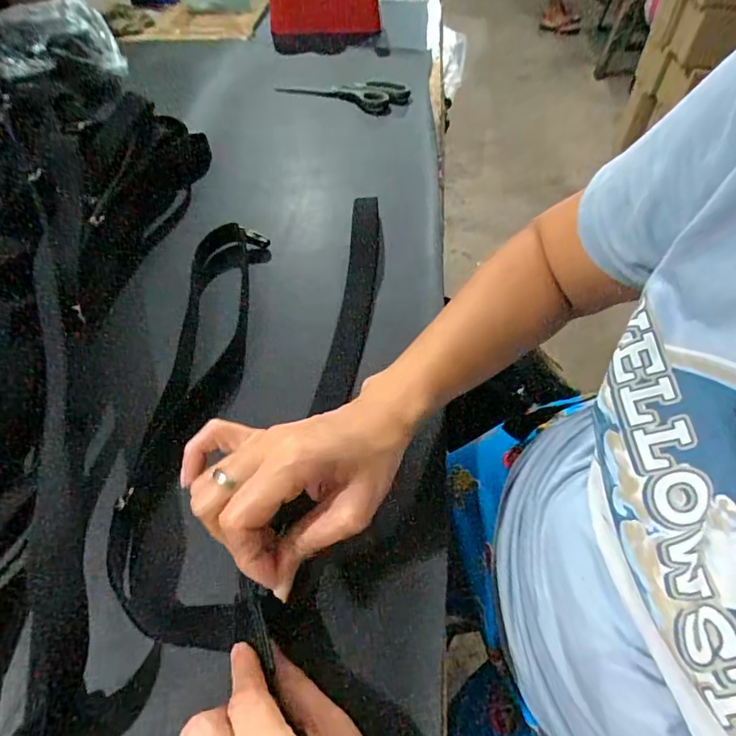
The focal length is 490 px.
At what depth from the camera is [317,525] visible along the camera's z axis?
0.840ft

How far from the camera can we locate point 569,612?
0.898 ft

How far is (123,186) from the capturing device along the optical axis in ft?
1.77

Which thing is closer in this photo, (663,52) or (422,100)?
(422,100)

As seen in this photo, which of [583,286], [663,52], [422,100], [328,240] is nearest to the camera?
[583,286]

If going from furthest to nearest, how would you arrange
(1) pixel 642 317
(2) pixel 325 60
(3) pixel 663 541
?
(2) pixel 325 60
(1) pixel 642 317
(3) pixel 663 541

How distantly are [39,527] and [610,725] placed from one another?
0.36 meters

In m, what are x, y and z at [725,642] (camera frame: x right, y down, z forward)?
(0.132, 0.101, 0.179)

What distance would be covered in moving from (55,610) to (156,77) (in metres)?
0.86

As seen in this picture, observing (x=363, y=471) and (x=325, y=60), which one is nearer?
(x=363, y=471)

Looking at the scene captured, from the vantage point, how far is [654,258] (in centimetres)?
26.4

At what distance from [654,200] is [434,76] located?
0.64 m

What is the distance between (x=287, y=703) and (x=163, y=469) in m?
0.19

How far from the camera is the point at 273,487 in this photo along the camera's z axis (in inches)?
9.25

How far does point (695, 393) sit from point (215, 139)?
2.835 feet

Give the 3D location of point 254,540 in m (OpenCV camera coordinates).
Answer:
(-0.056, 0.085, 0.240)

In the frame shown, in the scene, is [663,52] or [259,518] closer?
[259,518]

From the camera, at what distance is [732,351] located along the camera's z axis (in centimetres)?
21.9

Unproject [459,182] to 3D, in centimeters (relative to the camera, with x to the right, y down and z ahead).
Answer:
(35.3, -71.3, 187.1)

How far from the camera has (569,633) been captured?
27.1 centimetres

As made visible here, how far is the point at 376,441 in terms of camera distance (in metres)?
0.27

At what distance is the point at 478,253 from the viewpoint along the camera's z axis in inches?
72.23

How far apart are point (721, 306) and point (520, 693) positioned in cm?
28.1
